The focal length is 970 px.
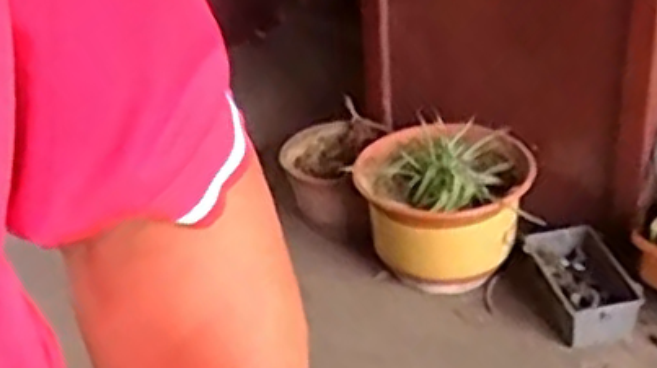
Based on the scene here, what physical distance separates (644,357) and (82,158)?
124.7 cm

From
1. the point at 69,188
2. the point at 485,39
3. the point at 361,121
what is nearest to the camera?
the point at 69,188

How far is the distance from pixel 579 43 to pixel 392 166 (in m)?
0.351

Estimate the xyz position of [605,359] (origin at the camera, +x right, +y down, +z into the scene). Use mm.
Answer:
(398, 252, 1393)

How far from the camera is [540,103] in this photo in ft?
5.131

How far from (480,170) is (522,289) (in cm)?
20.7

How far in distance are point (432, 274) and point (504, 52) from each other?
37.5 centimetres

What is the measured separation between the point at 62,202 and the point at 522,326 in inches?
48.58

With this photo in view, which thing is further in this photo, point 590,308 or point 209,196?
point 590,308

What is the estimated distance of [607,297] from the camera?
1.444 metres

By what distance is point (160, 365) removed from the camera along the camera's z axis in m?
0.335

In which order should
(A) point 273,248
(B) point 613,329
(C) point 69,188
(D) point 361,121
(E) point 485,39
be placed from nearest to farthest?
1. (C) point 69,188
2. (A) point 273,248
3. (B) point 613,329
4. (E) point 485,39
5. (D) point 361,121

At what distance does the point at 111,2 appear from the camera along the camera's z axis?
1.027 ft

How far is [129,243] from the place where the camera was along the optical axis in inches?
14.60

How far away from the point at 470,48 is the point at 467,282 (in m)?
0.387

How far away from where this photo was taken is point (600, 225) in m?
1.513

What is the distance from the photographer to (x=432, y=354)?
1460mm

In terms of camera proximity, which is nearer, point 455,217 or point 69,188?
point 69,188

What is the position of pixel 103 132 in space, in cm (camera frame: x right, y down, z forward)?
(-7.7, -1.8, 33.1)

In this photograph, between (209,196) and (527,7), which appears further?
(527,7)

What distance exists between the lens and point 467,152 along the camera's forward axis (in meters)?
1.608

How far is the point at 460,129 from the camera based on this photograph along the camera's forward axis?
163.4 centimetres

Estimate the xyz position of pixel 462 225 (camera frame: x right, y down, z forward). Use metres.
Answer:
(0.201, 0.063, 1.460)
